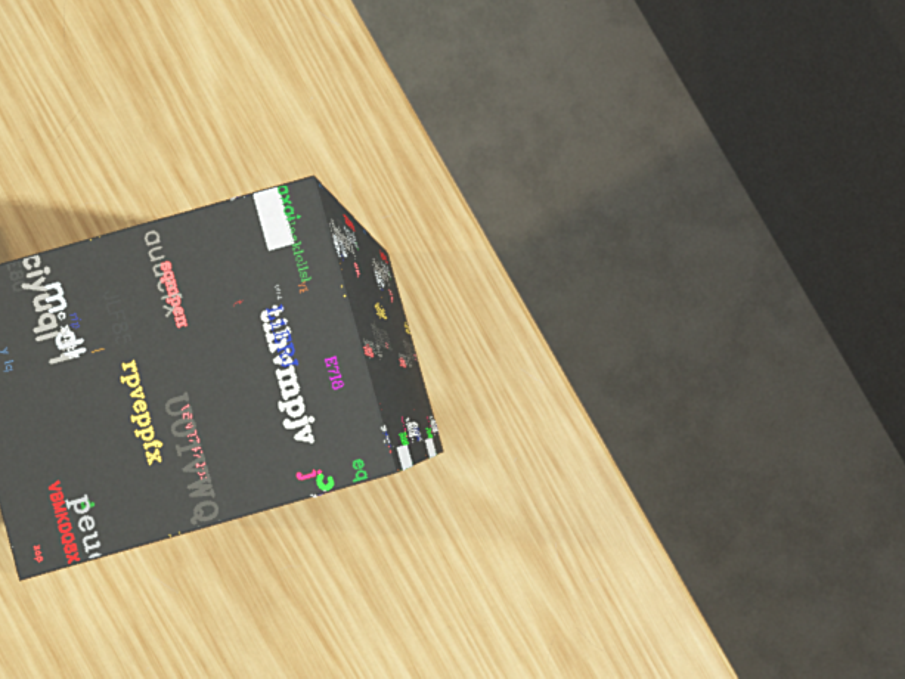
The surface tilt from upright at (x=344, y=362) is 90°.
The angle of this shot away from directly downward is 5°.
